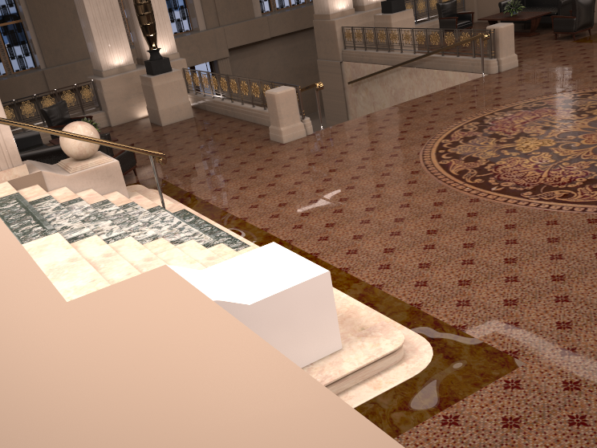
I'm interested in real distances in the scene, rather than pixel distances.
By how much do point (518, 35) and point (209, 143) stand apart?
27.6 feet

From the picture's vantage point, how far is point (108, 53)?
594 inches

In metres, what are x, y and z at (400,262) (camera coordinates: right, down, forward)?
(0.98, 0.38, 6.86)

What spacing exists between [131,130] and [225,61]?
31.5 ft

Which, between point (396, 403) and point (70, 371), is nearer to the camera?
point (70, 371)

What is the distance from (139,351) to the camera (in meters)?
4.13

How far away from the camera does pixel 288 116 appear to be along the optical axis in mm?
11559

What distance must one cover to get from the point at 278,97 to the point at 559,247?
5.94m

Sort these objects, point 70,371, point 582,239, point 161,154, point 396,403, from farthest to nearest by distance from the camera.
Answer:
point 161,154, point 582,239, point 396,403, point 70,371

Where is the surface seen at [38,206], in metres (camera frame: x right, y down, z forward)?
(-2.82, -0.18, 7.71)

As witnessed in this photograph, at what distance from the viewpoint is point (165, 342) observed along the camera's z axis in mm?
4179

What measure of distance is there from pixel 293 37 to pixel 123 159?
50.7 ft

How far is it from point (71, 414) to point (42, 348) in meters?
0.87

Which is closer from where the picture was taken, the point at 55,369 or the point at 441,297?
the point at 55,369

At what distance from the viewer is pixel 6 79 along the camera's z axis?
20154mm

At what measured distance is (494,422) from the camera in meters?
4.47

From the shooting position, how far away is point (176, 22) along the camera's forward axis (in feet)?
76.3

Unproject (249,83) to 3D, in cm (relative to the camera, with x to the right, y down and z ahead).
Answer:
(-89, -255, 1316)

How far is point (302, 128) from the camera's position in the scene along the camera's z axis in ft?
38.5

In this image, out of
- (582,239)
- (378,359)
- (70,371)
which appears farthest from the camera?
(582,239)

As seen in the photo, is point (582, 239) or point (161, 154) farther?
point (161, 154)

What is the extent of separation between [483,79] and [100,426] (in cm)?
1151

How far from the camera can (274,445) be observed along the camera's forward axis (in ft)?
10.3
